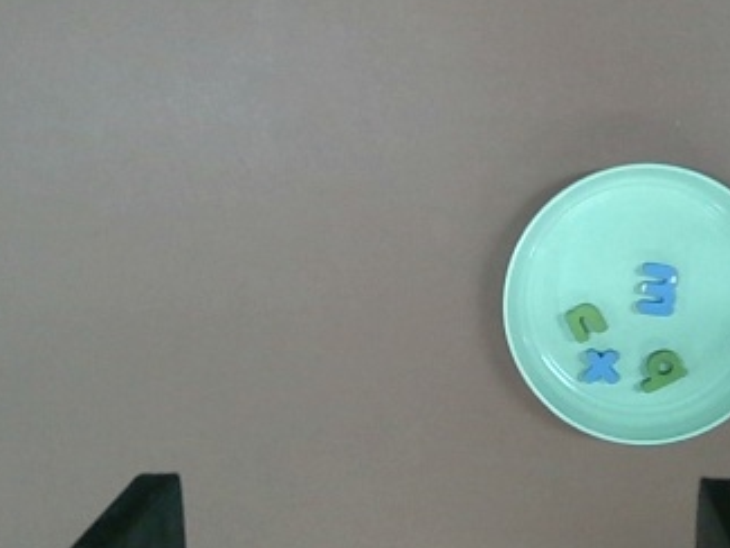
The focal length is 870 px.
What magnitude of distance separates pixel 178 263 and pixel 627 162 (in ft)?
1.11

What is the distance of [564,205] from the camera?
0.60 meters

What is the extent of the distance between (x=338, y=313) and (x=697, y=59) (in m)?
0.32

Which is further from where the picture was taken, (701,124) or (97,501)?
(97,501)

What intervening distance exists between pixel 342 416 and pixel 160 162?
230 mm

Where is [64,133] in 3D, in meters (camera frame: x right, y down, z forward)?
(-0.217, -0.104, 0.667)

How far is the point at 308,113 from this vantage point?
2.087 ft

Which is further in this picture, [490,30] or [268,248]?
[268,248]

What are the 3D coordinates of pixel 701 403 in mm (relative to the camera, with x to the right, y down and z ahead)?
(243, 94, 610)

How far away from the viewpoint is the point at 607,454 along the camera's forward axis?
0.64m

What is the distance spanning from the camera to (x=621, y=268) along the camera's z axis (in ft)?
2.01

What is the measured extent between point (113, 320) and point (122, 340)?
1.6cm

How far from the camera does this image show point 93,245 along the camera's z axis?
0.68m

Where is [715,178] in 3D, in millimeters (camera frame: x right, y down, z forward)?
(252, -68, 596)

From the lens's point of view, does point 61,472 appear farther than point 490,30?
Yes

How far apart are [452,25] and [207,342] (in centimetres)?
29.4

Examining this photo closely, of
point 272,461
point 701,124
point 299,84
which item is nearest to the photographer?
point 701,124

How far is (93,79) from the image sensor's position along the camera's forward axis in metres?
0.66

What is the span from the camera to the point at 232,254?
2.170ft

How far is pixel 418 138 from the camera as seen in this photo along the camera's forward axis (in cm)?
62.7

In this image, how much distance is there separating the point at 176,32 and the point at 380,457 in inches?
13.60

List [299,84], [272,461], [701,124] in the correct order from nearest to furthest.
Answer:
1. [701,124]
2. [299,84]
3. [272,461]

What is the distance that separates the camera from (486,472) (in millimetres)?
657
